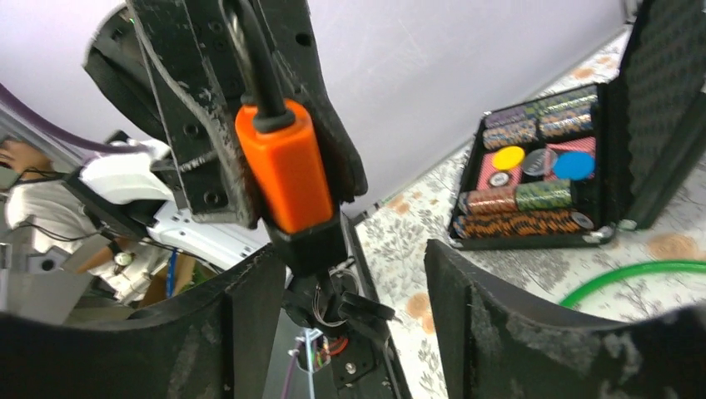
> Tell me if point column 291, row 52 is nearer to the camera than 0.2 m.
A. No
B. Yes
B
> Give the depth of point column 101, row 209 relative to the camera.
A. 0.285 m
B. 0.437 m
B
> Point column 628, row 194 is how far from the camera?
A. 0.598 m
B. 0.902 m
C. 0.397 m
C
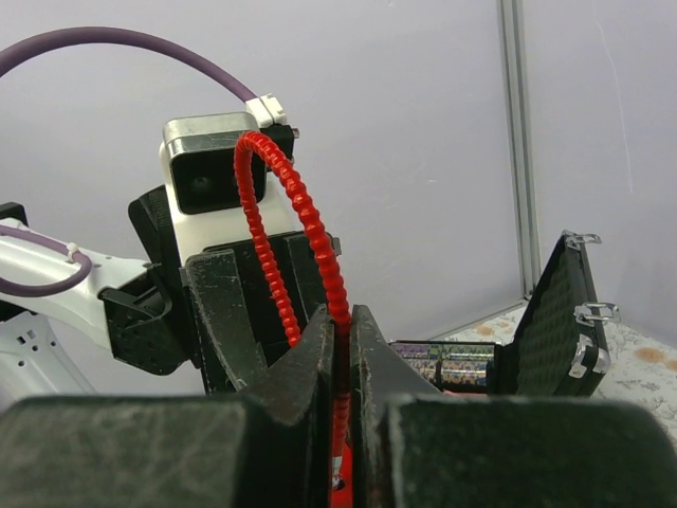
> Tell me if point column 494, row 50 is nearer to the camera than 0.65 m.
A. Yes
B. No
B
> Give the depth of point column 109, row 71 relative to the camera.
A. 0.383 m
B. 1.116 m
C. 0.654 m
C
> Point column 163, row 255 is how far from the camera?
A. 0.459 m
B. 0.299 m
B
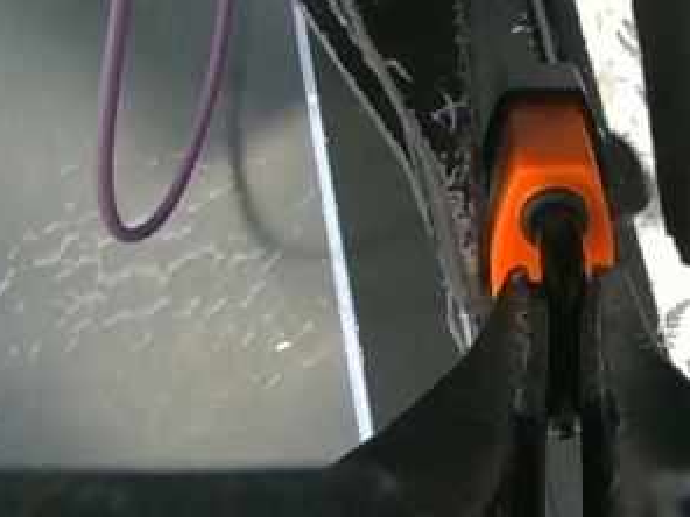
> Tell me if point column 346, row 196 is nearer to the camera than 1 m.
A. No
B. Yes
B
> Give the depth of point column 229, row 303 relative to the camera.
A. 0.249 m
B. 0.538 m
B
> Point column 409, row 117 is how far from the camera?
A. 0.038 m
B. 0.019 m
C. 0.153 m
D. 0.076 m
C
